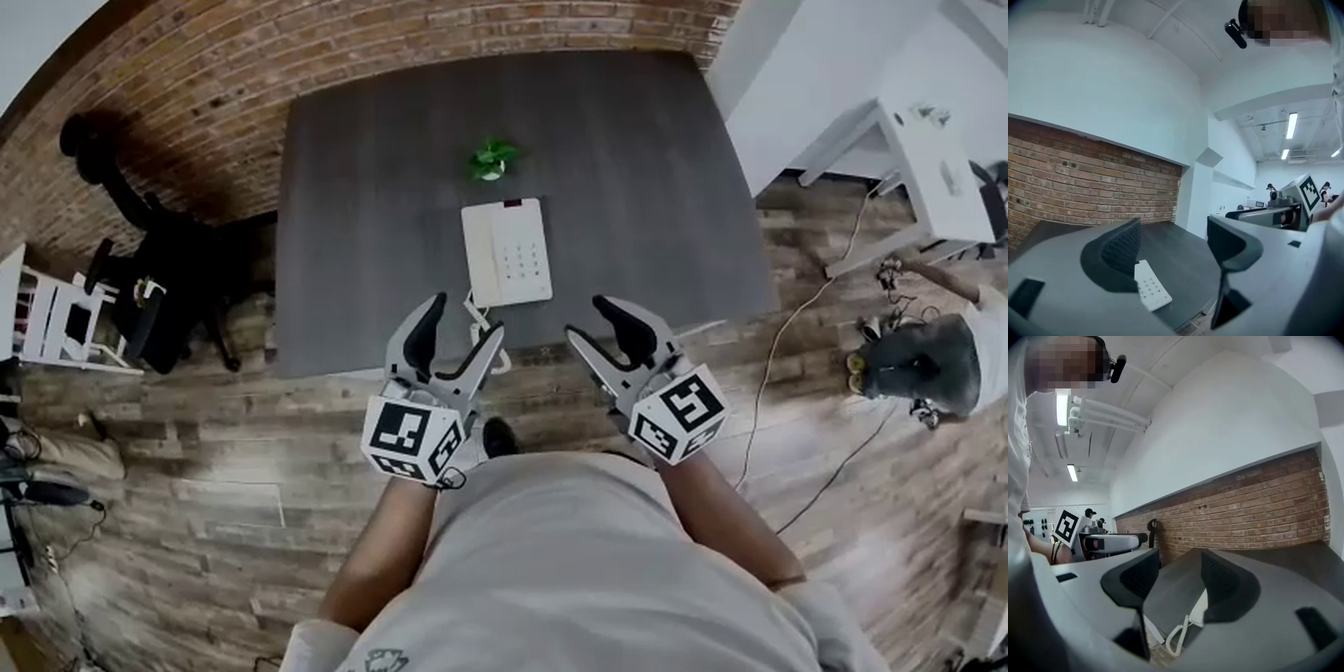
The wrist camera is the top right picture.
The distance from the camera to the surface at (1144, 201) is 904 millimetres.
Between the surface at (1239, 154) and the surface at (1217, 196), the distance is 1395 millimetres.
Relative to the camera, the surface at (1239, 154) sits at a depth of 2415 millimetres.
The camera is separated from the surface at (1107, 105) by 582 millimetres.
The distance from the camera to the surface at (1215, 218) is 82 millimetres.
Comparing the surface at (1219, 173) and the surface at (1133, 123), the smaller distance from the camera belongs to the surface at (1133, 123).
The camera sees the surface at (1217, 196) at a depth of 1810 millimetres.
In the real scene, the surface at (1219, 173) and the surface at (1215, 218) are separated by 1669 millimetres, point to point.
